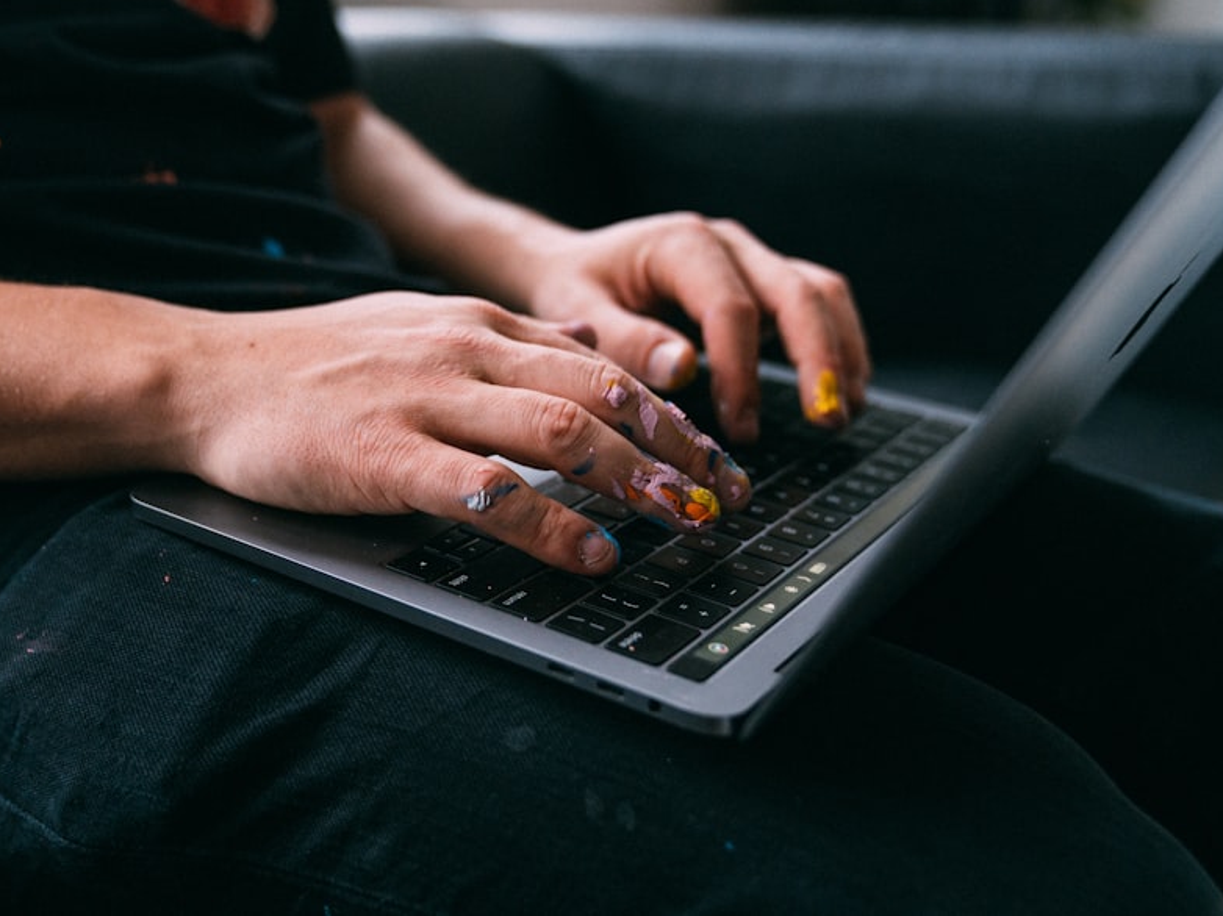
What's the distance from my viewpoint to the laptop keyboard? Use a full sentence.
The picture puts the laptop keyboard at a depth of 61.2cm.
